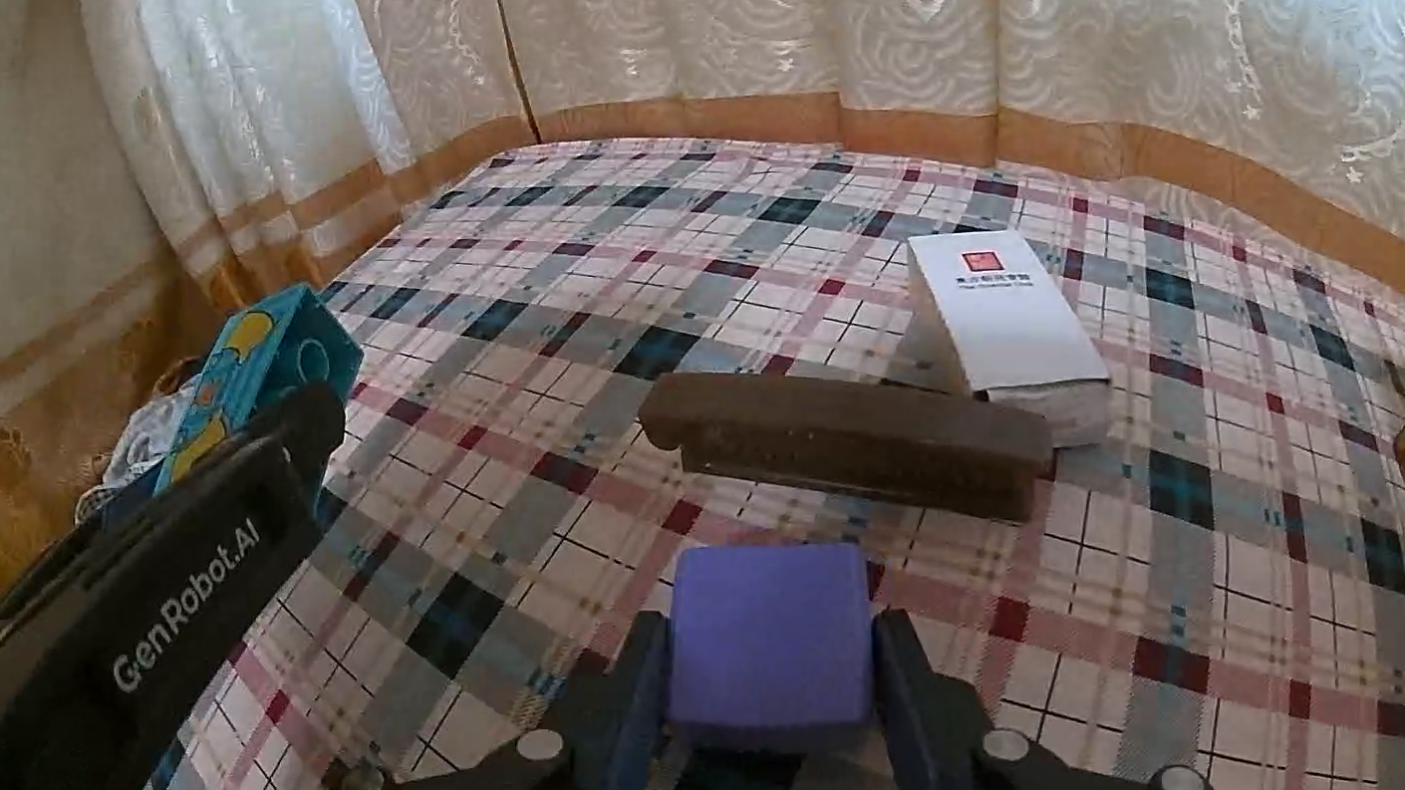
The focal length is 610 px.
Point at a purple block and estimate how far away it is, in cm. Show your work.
Pixel: (767, 627)
Opposite edges: (673, 647), (870, 647)
Apparent span = 870 − 673 = 197 px
Real span ≈ 3.7 cm
Distance = focal length × real span ÷ apparent span = 610 × 3.7 ÷ 197 = 11.5 cm
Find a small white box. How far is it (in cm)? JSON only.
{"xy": [999, 330], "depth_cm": 15.2}
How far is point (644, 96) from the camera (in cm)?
32.7
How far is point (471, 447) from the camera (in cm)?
18.3
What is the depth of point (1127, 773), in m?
0.10
